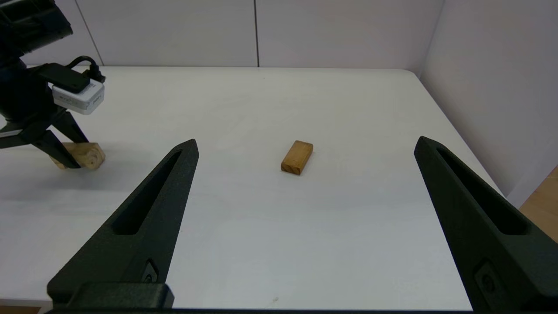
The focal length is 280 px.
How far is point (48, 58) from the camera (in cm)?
65.3
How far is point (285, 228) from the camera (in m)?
0.31
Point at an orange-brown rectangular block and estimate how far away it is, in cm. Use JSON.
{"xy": [293, 164], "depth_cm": 36.8}
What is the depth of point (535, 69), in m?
0.35
